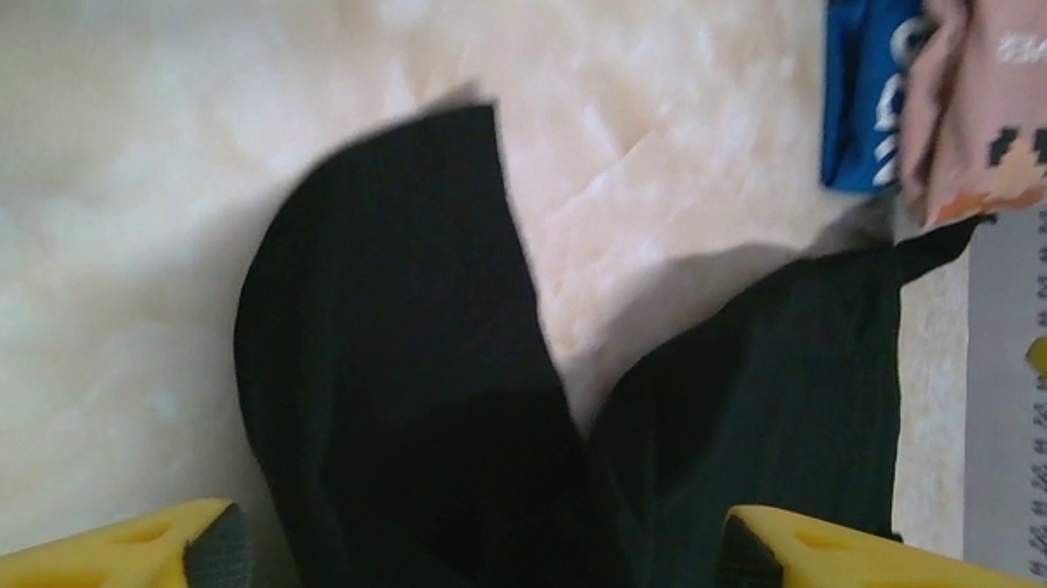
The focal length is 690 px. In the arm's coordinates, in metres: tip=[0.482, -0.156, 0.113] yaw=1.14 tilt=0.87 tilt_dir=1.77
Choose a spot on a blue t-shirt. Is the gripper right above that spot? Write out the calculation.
Blue t-shirt: pixel (864, 20)
Where the gripper would land: (214, 436)
Offset right in the image ~ 0.334 m
Offset up in the image ~ 0.182 m
Image right, in the arm's axes = (cos(yaw), sin(yaw)) = (cos(1.14), sin(1.14)) = (0.418, 0.909)
Image up, in the arm's axes = (-sin(yaw), cos(yaw)) = (-0.909, 0.418)
Move = offset right * image right + offset up * image up = 0.334 * (0.418, 0.909) + 0.182 * (-0.909, 0.418) = (-0.026, 0.380) m
Target = tip + move = (0.482, -0.156) + (-0.026, 0.380) = (0.456, 0.224) m
Length of the move = sqrt((-0.026)**2 + 0.380**2) = 0.381 m
Lined up (within 0.02 m)? 0.381 >= 0.02, so no
